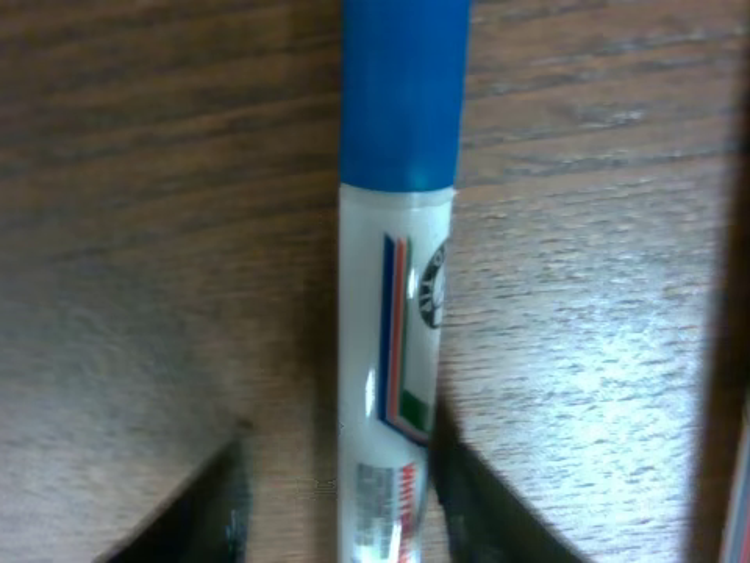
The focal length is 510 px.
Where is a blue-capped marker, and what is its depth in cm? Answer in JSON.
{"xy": [403, 33], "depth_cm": 5.6}
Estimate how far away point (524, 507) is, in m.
0.067
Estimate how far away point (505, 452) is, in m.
0.097
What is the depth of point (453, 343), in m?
0.087
